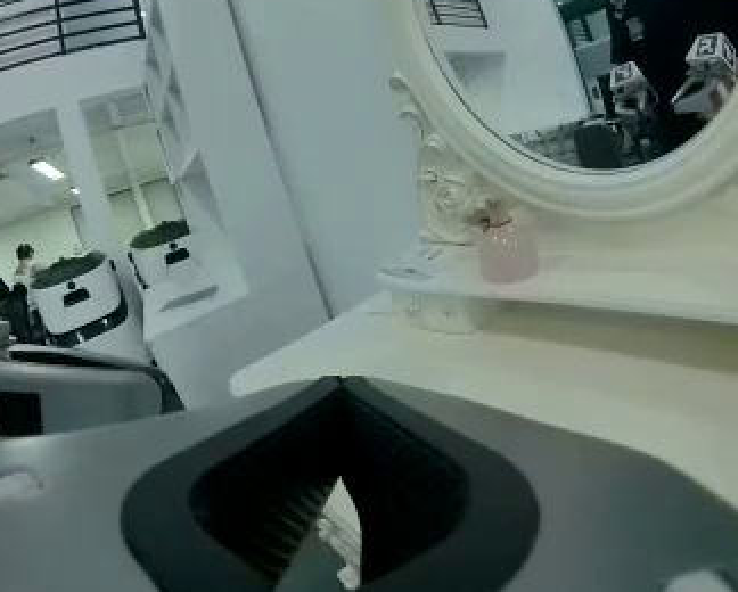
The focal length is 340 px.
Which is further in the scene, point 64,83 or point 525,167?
point 64,83

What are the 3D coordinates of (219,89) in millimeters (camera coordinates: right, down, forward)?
(-491, -653, 928)

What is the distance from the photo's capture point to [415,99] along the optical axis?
48.8cm

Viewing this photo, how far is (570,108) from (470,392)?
0.380 meters

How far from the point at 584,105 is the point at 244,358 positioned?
116.9 centimetres

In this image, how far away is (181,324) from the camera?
1.036 metres

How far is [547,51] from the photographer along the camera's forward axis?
0.345 m

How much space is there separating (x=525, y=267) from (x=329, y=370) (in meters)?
0.327

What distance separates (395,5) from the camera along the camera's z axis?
0.426 m

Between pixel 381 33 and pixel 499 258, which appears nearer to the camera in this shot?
pixel 499 258

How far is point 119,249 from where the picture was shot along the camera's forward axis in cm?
242.1

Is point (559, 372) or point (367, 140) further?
point (367, 140)

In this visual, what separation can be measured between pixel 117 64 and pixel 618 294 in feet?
11.713

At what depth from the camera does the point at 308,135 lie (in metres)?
0.868

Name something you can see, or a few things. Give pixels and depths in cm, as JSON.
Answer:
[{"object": "bottle", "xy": [509, 247], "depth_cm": 41.4}]

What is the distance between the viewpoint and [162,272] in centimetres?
211.9

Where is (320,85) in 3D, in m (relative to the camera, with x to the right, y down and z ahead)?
(-0.119, -0.505, 0.725)

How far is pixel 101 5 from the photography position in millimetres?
1856
